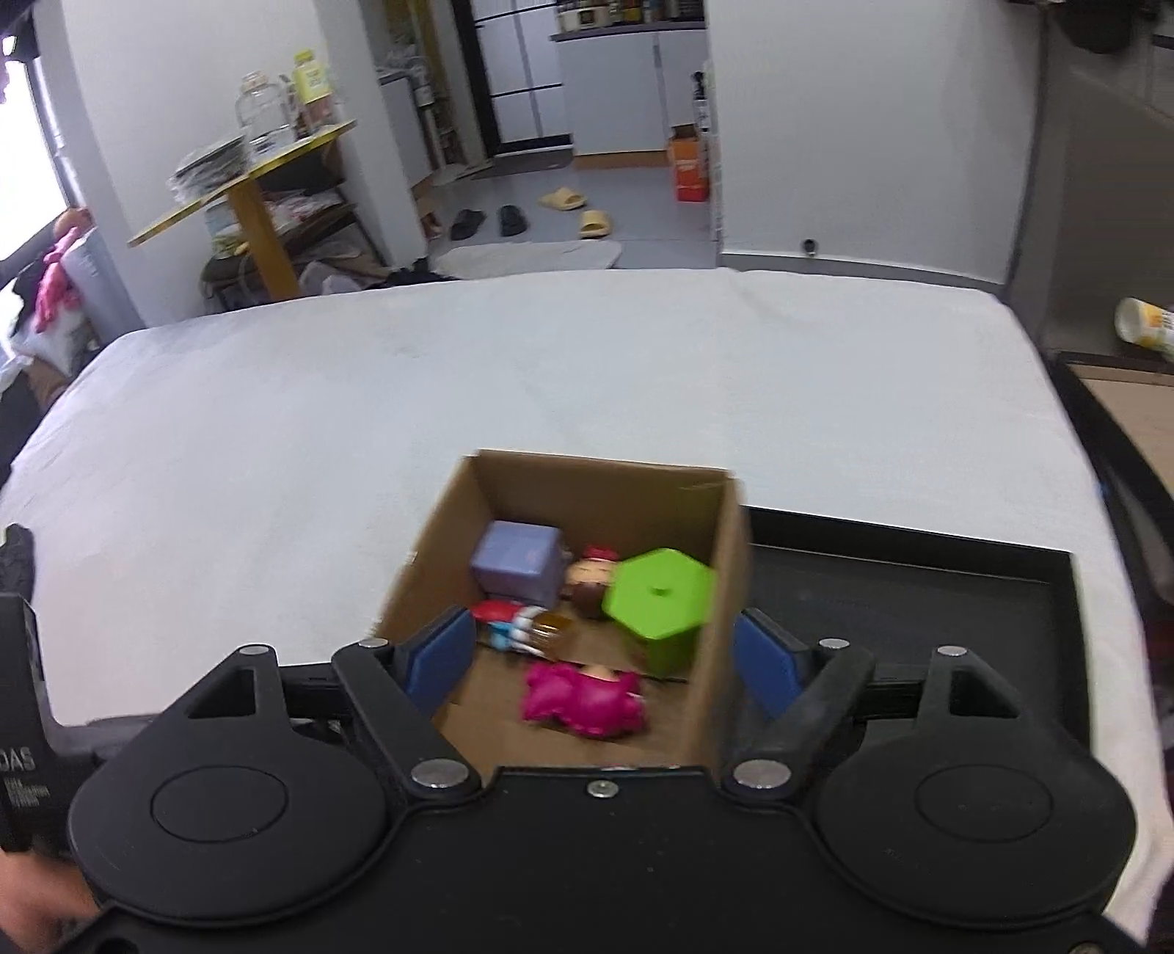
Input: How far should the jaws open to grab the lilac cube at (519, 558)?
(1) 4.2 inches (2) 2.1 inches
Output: 2
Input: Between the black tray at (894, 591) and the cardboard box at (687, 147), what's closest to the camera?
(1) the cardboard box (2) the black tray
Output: 2
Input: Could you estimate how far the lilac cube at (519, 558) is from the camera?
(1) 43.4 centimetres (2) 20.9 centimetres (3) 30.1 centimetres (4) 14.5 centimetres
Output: 3
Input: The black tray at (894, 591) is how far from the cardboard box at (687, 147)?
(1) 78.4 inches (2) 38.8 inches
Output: 1
